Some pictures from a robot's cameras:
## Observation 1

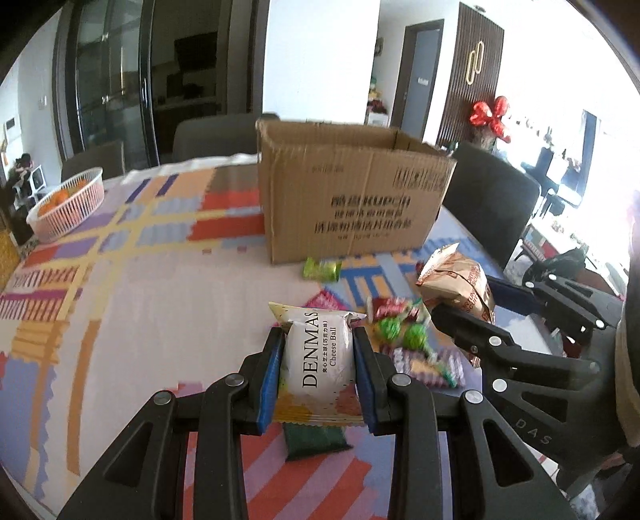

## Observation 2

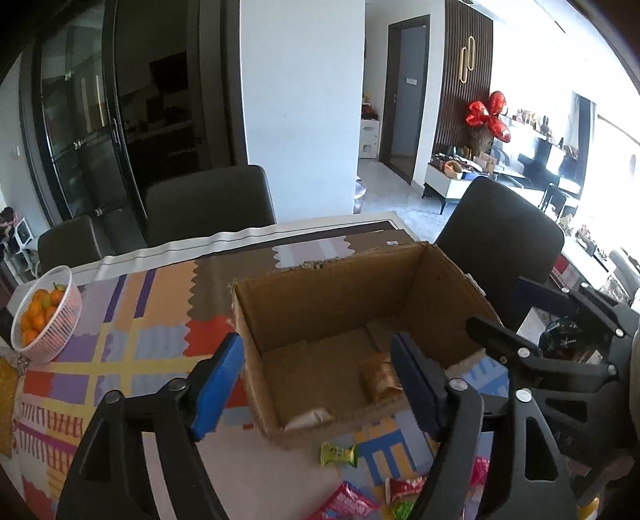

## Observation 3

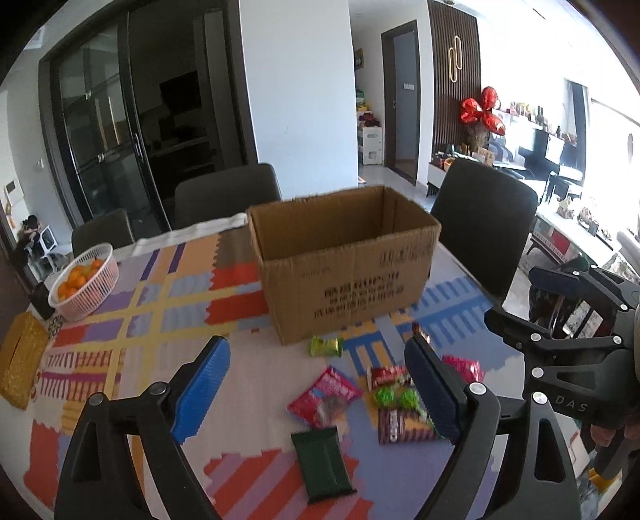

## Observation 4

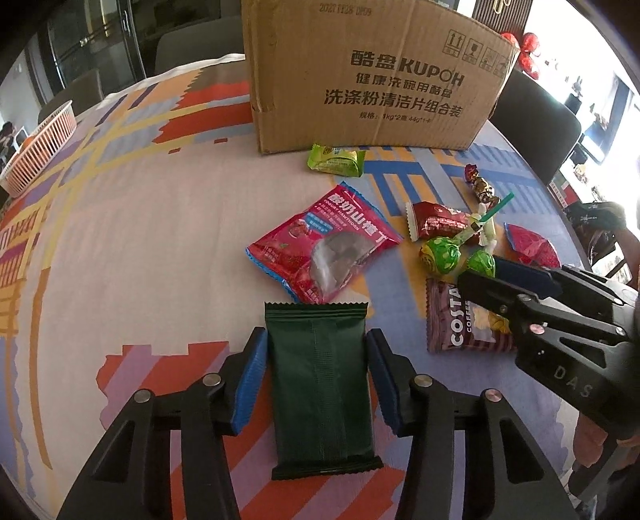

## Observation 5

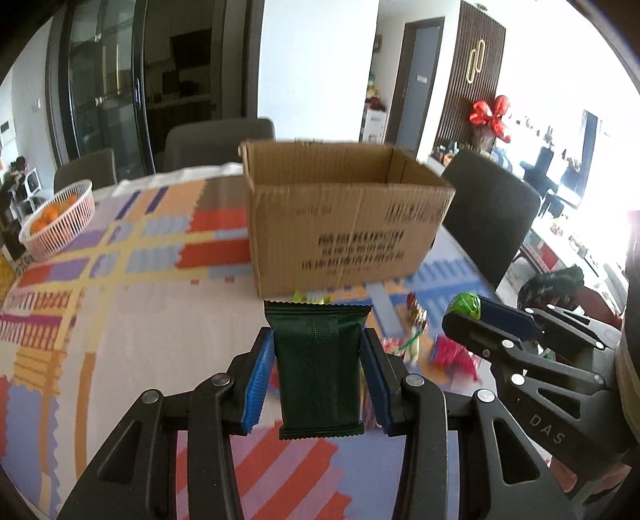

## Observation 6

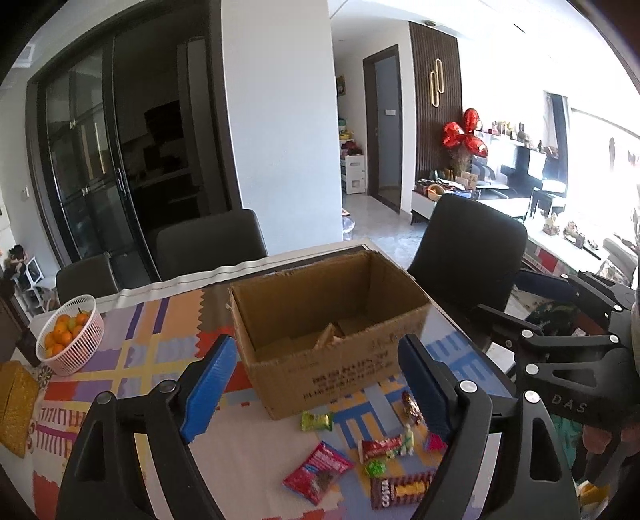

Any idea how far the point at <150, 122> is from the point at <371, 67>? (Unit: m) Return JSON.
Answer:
{"estimate_m": 3.14}
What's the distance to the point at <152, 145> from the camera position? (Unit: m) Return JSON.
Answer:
{"estimate_m": 2.53}
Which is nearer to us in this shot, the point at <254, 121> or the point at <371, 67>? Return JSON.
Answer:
{"estimate": "point at <254, 121>"}
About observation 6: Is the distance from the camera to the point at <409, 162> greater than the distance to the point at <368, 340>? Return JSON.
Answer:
{"estimate": true}
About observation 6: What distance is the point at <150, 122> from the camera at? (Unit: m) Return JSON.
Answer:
{"estimate_m": 2.31}
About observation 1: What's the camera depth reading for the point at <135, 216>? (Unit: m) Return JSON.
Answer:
{"estimate_m": 0.37}
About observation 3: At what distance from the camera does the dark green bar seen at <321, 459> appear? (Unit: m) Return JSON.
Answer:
{"estimate_m": 0.21}
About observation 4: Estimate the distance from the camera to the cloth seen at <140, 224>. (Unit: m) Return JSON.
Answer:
{"estimate_m": 0.15}
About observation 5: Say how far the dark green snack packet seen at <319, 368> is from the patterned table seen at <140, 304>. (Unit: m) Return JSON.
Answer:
{"estimate_m": 0.29}
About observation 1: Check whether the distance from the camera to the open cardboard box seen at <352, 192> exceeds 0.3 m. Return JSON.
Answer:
{"estimate": false}
